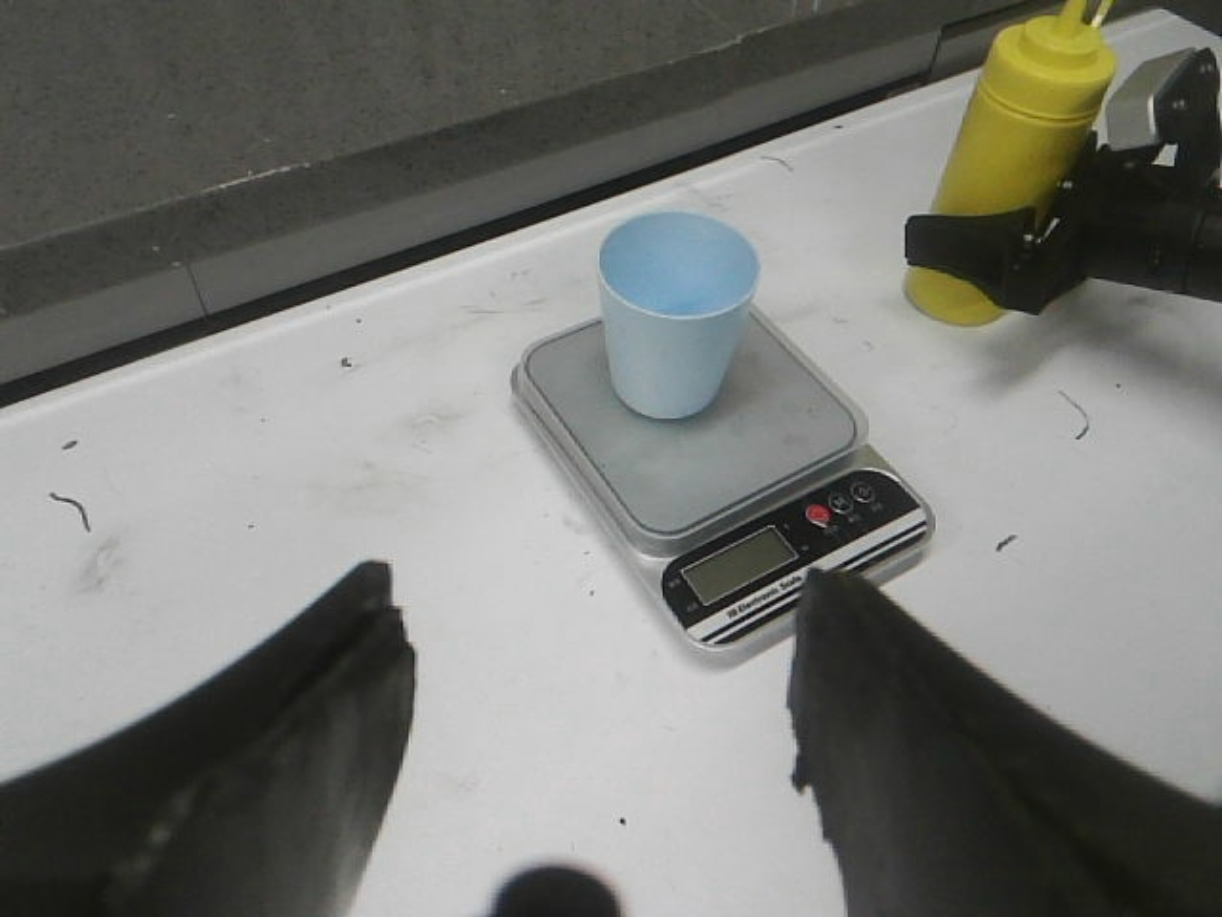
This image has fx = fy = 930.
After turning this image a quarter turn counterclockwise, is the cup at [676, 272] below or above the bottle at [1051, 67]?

below

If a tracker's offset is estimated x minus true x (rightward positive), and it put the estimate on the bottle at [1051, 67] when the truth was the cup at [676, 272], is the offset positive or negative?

positive

